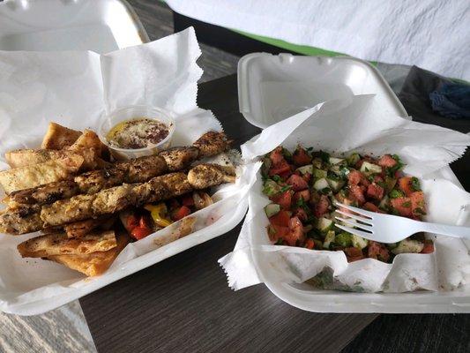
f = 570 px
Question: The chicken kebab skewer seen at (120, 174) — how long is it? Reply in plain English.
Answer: The object referred to as the chicken kebab skewer seen at (120, 174) is roughly 19.4 centimetres long.

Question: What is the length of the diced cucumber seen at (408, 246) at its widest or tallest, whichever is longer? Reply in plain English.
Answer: The longest side of the diced cucumber seen at (408, 246) is approximately 2.4 centimetres.

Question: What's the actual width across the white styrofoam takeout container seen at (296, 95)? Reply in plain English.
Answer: The physical width of the white styrofoam takeout container seen at (296, 95) comes out to 21.2 centimetres.

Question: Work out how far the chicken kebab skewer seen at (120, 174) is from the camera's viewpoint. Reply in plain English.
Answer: The distance from the camera to the chicken kebab skewer seen at (120, 174) is 45.4 centimetres.

